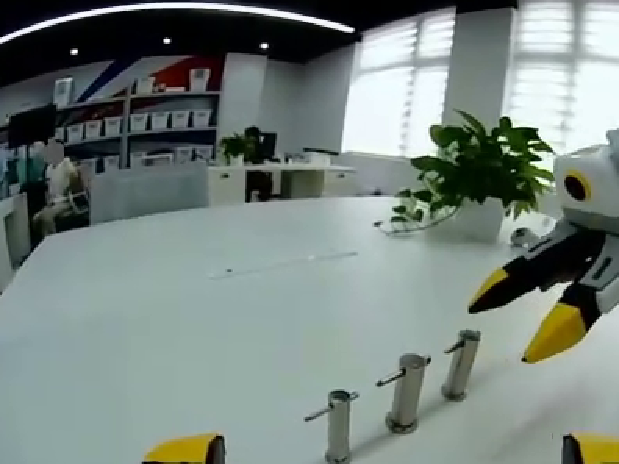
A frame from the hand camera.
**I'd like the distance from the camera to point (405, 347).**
About 0.331 meters.

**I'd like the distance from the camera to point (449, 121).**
About 2.848 meters.

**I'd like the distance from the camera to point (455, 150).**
About 0.861 meters.

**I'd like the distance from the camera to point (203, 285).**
About 0.482 meters.

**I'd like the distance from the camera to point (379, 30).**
About 3.882 meters.

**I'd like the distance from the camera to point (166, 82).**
About 4.833 meters.

